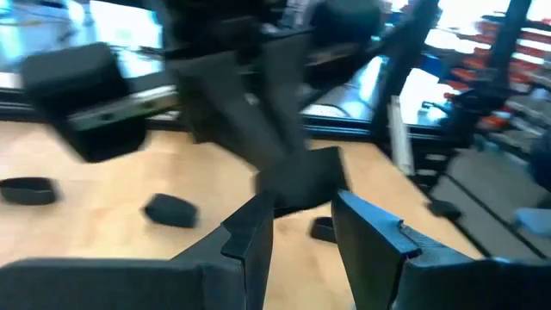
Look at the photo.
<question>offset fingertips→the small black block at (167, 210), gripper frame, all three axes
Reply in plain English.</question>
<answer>Move the gripper 12.6 cm to the left, 9.5 cm down and 15.7 cm forward.</answer>
